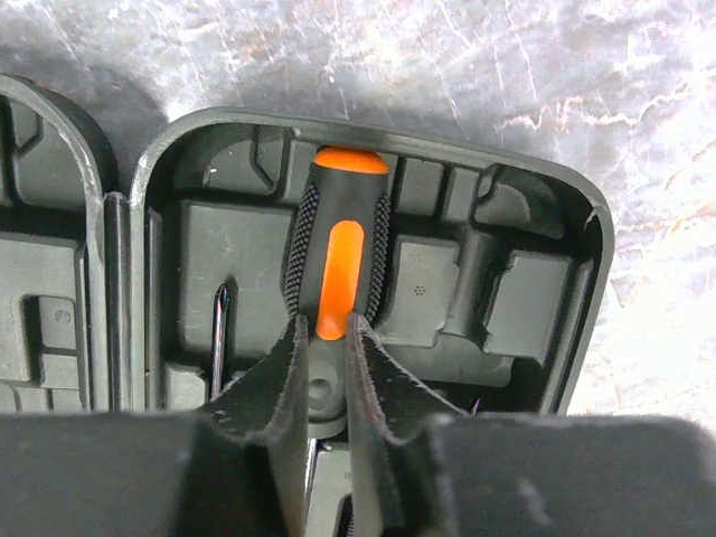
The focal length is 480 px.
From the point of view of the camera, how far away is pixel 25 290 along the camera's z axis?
144 millimetres

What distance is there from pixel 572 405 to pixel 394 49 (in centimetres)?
16.2

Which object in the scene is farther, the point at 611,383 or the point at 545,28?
the point at 611,383

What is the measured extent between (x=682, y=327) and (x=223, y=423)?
20.0 cm

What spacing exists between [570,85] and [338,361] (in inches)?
4.60

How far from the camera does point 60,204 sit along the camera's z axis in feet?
0.493

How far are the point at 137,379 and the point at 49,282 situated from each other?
4.1 centimetres

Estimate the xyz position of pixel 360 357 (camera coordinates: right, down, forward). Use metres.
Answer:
(0.000, 0.020, 0.107)

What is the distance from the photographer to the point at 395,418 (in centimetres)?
7.4

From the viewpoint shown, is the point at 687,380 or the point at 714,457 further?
the point at 687,380

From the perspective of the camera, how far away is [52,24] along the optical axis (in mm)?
139

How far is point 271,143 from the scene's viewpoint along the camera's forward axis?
0.151 metres

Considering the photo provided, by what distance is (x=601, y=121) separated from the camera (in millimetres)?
166

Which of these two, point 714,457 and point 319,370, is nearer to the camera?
point 714,457

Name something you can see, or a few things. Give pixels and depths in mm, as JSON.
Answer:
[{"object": "orange-and-black screwdriver", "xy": [340, 235], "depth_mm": 140}]

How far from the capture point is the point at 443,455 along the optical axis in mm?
37

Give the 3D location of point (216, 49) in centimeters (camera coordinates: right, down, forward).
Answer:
(-4.4, -6.7, 14.6)

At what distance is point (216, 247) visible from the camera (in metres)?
0.147
